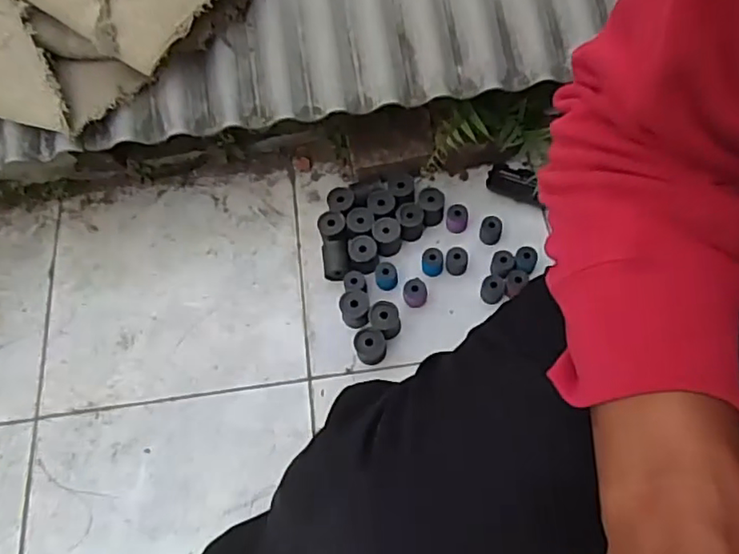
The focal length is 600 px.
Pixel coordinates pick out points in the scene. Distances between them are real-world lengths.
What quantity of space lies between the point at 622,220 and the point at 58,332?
2.933 ft

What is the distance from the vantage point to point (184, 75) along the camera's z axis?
0.87 meters

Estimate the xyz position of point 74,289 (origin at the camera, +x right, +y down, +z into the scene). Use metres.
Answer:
(-0.465, 0.020, 0.966)

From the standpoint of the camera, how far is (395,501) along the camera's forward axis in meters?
0.34

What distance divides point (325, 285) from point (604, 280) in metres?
0.69

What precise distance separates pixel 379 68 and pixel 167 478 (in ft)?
2.15

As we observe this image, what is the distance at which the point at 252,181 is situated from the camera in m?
1.04

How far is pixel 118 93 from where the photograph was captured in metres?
0.86

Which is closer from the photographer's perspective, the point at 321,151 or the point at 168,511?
the point at 168,511

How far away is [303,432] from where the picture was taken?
2.822ft

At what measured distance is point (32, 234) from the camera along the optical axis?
1.03 metres

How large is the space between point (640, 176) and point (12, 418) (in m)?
0.92

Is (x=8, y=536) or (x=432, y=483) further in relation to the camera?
(x=8, y=536)

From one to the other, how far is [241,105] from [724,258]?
2.381ft

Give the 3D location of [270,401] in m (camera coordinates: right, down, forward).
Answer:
(-0.143, 0.180, 0.877)

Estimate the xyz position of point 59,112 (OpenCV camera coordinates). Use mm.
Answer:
(-415, -221, 823)

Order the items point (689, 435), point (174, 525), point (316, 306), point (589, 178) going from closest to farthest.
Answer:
point (689, 435)
point (589, 178)
point (174, 525)
point (316, 306)

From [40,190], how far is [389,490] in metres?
0.95

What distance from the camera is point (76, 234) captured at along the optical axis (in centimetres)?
102.3

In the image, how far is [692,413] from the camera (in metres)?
0.24

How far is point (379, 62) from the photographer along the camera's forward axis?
88.8 cm

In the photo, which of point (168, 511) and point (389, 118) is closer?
point (168, 511)

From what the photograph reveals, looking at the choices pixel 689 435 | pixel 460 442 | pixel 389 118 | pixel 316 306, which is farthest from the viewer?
pixel 389 118
